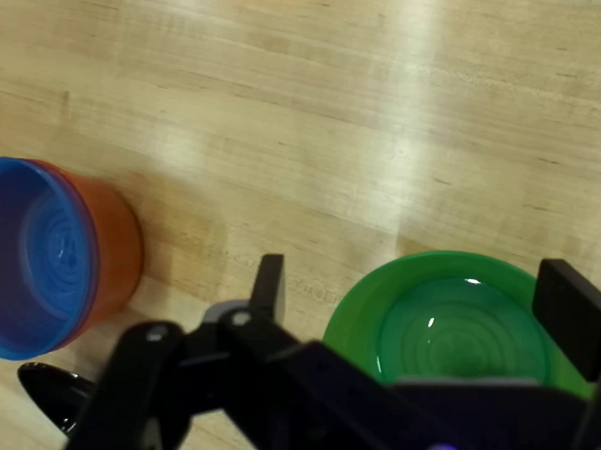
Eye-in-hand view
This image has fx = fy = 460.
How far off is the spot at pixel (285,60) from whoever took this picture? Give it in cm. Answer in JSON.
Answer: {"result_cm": 26.9}
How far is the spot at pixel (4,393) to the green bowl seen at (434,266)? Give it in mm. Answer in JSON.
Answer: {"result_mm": 360}
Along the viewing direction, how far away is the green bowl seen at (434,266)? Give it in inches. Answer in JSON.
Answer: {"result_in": 8.3}
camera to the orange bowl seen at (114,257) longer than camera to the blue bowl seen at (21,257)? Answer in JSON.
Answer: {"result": false}
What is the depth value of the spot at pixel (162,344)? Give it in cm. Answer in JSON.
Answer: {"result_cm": 10.3}
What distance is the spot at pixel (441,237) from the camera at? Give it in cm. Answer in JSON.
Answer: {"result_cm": 23.7}
